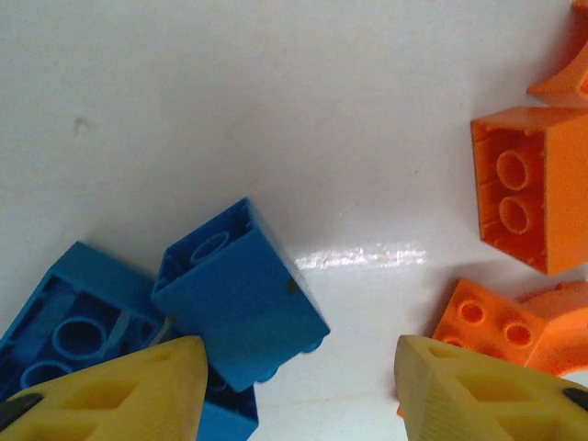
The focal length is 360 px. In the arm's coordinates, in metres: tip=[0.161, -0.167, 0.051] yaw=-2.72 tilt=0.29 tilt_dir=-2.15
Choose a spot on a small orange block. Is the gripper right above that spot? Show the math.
Small orange block: at (529, 149)
Spot straight below the gripper: (295, 342)
Offset right in the picture ≈ 0.076 m
Offset up in the picture ≈ 0.048 m
Picture right, in the arm's axes = (cos(yaw), sin(yaw)) = (cos(-2.72), sin(-2.72)) = (-0.912, -0.409)
Picture up, in the arm's axes = (-sin(yaw), cos(yaw)) = (0.409, -0.912)
Move = offset right * picture right + offset up * picture up = 0.076 * (-0.912, -0.409) + 0.048 * (0.409, -0.912) = (-0.050, -0.075) m
New position = tip + move = (0.161, -0.167) + (-0.050, -0.075) = (0.111, -0.242) m
Distance to move = sqrt((-0.050)^2 + (-0.075)^2) = 0.090 m
Lined up (within 0.02 m)? 0.090 >= 0.02, so no
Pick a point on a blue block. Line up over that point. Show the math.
Blue block: at (227, 288)
Spot straight below the gripper: (295, 342)
Offset right in the picture ≈ -0.017 m
Offset up in the picture ≈ 0.019 m
Picture right, in the arm's axes = (cos(yaw), sin(yaw)) = (cos(-2.72), sin(-2.72)) = (-0.912, -0.409)
Picture up, in the arm's axes = (-sin(yaw), cos(yaw)) = (0.409, -0.912)
Move = offset right * picture right + offset up * picture up = -0.017 * (-0.912, -0.409) + 0.019 * (0.409, -0.912) = (0.023, -0.010) m
New position = tip + move = (0.161, -0.167) + (0.023, -0.010) = (0.184, -0.177) m
Distance to move = sqrt(0.023^2 + (-0.010)^2) = 0.025 m
Already lined up (within 0.02 m)? 0.025 >= 0.02, so no
